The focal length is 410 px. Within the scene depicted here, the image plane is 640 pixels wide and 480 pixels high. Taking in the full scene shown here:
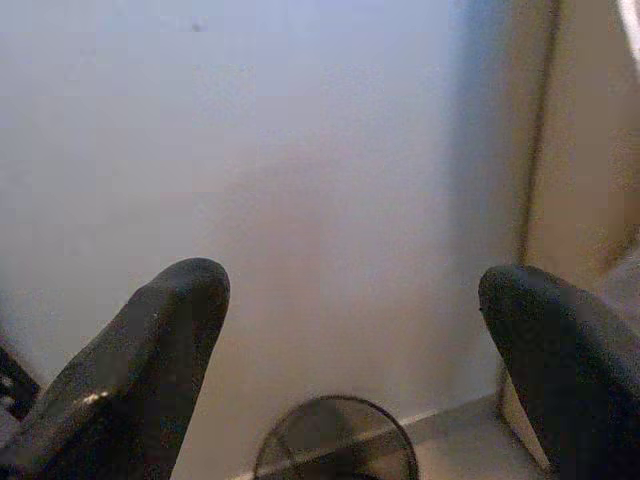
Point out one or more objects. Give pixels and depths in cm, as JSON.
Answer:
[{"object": "basket", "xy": [335, 445], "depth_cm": 78.7}]

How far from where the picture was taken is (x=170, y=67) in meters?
0.367

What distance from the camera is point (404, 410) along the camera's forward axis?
814 mm

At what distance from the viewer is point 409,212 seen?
0.527 metres

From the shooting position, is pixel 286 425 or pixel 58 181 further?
pixel 286 425

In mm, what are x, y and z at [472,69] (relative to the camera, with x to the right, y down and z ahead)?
(166, -190, 446)

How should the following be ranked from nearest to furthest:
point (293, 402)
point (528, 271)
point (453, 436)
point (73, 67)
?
point (528, 271) < point (73, 67) < point (293, 402) < point (453, 436)

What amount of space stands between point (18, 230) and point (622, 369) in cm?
49.1

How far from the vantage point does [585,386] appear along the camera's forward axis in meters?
0.066

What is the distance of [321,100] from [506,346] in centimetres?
37.0

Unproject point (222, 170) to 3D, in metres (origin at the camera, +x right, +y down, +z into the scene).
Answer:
(-0.105, -0.075, 0.431)

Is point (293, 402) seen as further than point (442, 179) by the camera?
Yes

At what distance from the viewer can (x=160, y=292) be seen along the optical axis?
7.9 cm

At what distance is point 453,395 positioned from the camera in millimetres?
832

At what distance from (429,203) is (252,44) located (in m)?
0.288

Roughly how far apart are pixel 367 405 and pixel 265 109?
22.47 inches

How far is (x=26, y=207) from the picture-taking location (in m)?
0.396

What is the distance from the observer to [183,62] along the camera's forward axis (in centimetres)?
36.7
